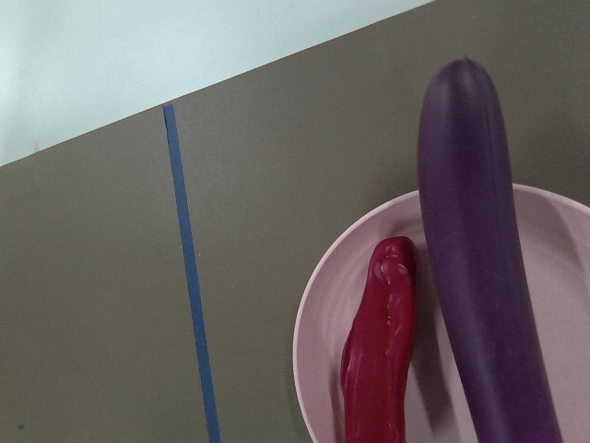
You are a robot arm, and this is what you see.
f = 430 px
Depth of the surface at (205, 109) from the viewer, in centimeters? 32.8cm
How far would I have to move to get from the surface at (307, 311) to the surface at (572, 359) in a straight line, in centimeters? 14.6cm
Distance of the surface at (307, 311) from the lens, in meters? 0.263m
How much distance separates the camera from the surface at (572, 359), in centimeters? 22.7cm
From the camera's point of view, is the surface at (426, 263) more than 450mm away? no
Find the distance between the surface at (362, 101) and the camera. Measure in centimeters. 27.9cm
